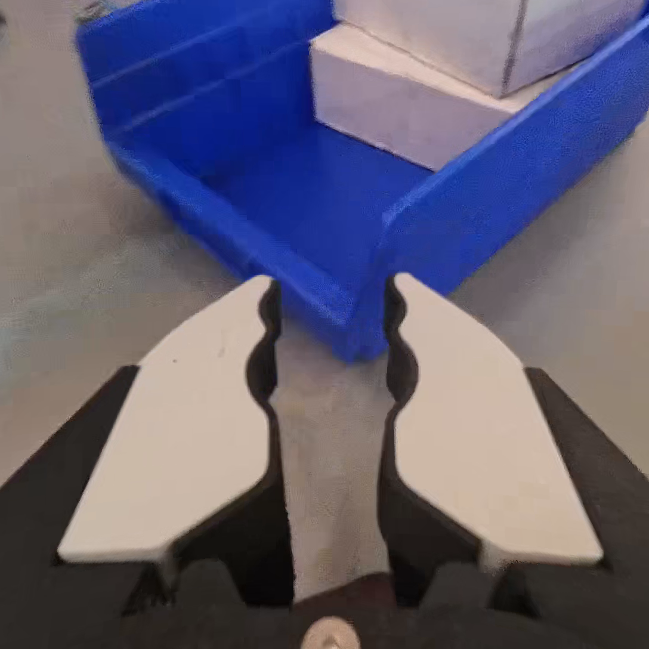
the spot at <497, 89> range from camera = 24.5 cm
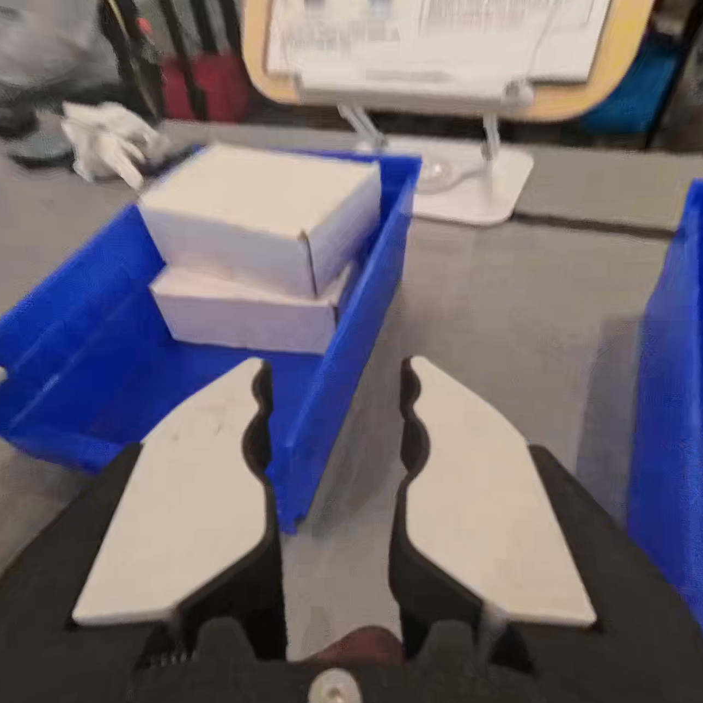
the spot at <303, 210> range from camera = 31.1 cm
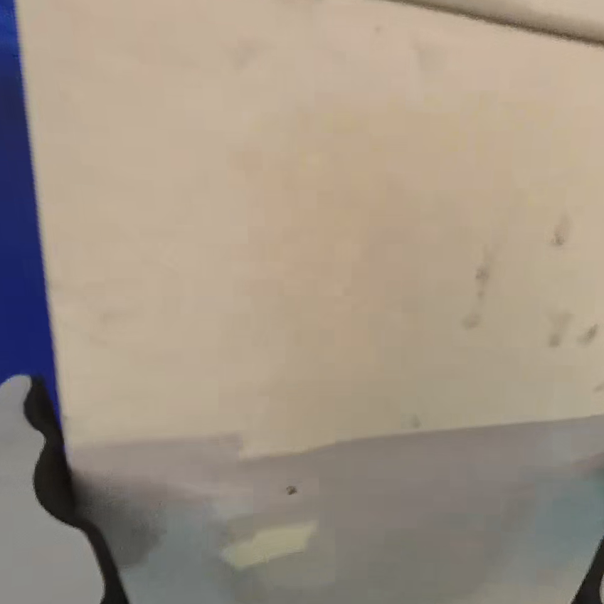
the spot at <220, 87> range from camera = 7.3 cm
